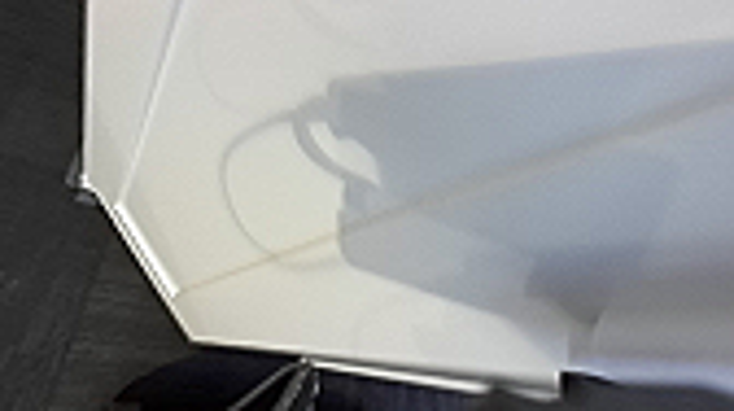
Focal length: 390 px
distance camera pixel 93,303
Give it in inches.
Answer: 30.8 inches
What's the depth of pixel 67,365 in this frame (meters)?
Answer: 0.736 meters
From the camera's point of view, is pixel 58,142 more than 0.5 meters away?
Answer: yep
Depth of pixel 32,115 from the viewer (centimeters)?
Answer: 81.2 centimeters
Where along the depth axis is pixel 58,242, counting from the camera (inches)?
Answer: 30.7 inches
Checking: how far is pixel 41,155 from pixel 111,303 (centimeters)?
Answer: 34.2 centimeters
